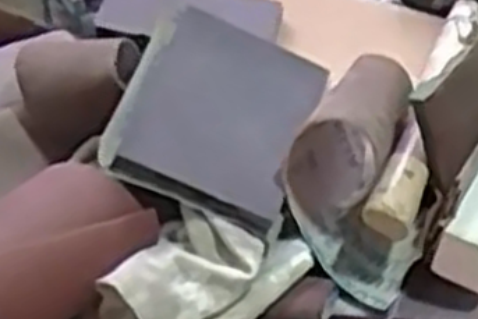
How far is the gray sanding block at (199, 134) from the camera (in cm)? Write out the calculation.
Edge pixels: (103, 131), (284, 202)
Actual size ~ 11.9 cm
Size in the image = sqrt((284 - 103)**2 + (202 - 131)**2) = 194 px
Focal length ~ 1050 px
Depth = focal length * actual size / size in the image = 1050 * 11.9 / 194 = 64.4 cm
